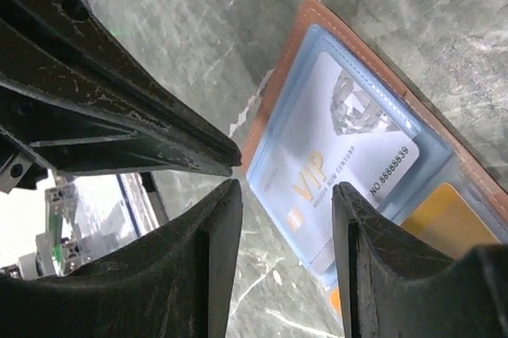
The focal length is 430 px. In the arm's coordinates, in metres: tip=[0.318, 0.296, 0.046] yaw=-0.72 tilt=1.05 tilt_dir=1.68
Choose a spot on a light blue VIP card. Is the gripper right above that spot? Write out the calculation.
Light blue VIP card: at (339, 127)
Where the gripper would land: (349, 168)
Gap right in the picture ≈ -0.010 m
Gap up in the picture ≈ 0.014 m
Picture right, in the arm's axes = (cos(yaw), sin(yaw)) = (cos(-0.72), sin(-0.72)) = (0.752, -0.659)
Picture up, in the arm's axes = (-sin(yaw), cos(yaw)) = (0.659, 0.752)
Move = gap right × picture right + gap up × picture up = -0.010 × (0.752, -0.659) + 0.014 × (0.659, 0.752) = (0.002, 0.017) m
Goal = tip + move = (0.318, 0.296) + (0.002, 0.017) = (0.320, 0.313) m
Length of the move = √(0.002² + 0.017²) = 0.017 m
Lined up (within 0.02 m)? 0.017 < 0.02, so yes
